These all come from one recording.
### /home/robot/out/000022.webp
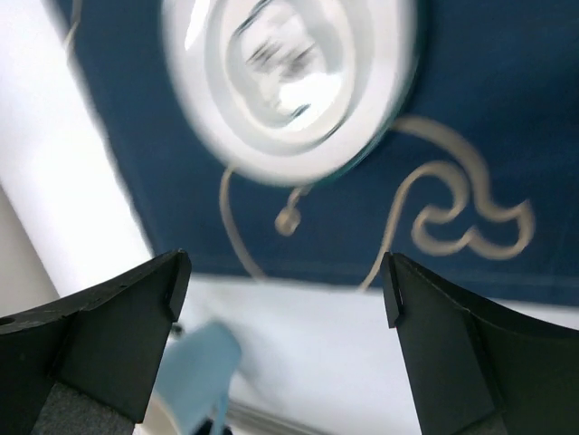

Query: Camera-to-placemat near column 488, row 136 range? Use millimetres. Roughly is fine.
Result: 188mm
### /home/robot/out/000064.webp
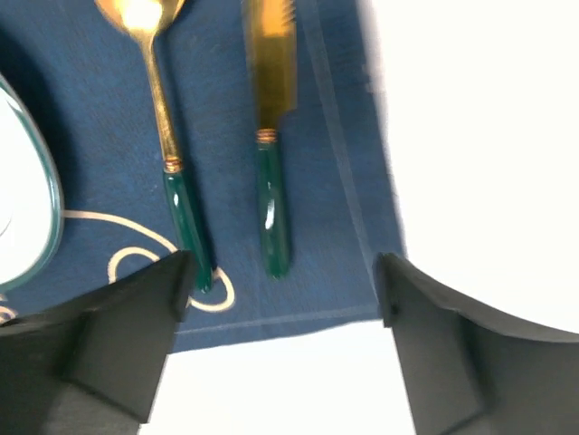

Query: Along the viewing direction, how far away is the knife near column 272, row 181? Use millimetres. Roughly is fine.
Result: 172mm
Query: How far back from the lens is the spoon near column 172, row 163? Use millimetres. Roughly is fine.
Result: 166mm
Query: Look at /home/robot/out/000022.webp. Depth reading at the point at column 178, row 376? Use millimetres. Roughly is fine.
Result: 325mm
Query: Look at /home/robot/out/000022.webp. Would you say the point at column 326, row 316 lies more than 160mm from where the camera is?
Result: yes
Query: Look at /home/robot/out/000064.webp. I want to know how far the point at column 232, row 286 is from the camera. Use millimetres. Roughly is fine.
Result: 215mm
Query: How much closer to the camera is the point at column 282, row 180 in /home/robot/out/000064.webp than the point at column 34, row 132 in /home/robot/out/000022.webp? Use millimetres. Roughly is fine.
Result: 273mm
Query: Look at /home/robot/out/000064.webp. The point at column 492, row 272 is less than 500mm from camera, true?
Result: yes
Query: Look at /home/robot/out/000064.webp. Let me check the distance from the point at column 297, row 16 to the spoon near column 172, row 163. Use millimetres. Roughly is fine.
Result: 84mm
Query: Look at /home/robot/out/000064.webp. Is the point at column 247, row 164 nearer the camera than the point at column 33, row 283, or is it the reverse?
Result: the point at column 247, row 164
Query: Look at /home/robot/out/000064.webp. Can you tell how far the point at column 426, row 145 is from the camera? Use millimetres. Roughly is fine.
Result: 165mm
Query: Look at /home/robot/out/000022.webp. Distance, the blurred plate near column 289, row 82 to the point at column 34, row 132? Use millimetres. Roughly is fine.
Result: 395mm
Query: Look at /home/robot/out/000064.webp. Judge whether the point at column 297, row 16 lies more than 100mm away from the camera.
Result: yes
